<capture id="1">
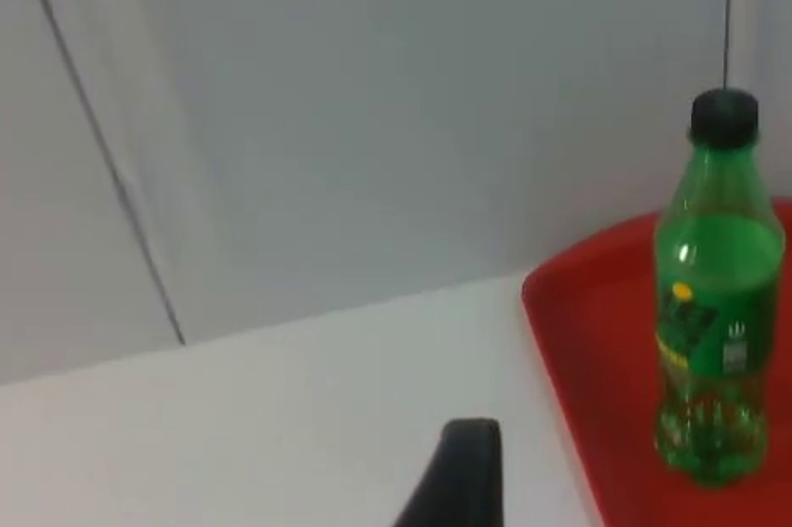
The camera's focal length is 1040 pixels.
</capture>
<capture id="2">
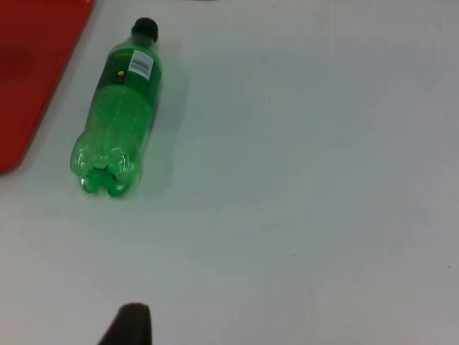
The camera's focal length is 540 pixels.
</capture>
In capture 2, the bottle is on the left.
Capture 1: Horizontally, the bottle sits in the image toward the right.
